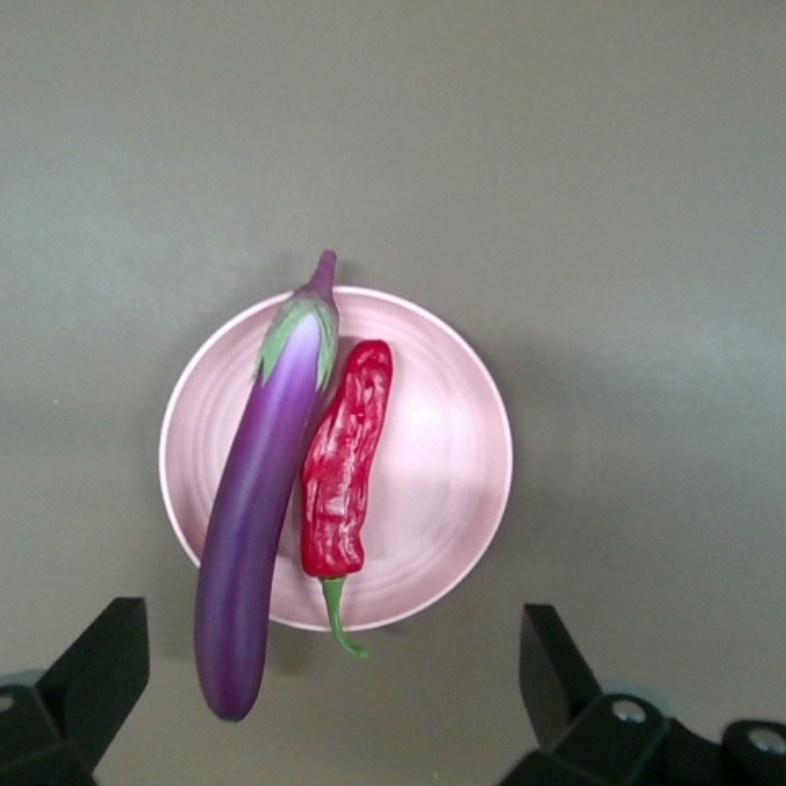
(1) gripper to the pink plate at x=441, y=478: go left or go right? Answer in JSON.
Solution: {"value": "right"}
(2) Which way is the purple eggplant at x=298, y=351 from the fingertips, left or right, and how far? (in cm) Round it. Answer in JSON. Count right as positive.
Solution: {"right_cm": -3}
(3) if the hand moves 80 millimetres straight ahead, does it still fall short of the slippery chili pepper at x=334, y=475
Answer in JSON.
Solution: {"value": true}
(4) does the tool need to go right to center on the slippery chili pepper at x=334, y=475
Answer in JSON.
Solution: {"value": false}
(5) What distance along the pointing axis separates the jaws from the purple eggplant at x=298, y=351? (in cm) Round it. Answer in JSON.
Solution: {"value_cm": 16}
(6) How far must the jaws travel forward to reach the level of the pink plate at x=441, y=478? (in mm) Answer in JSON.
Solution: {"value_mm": 218}
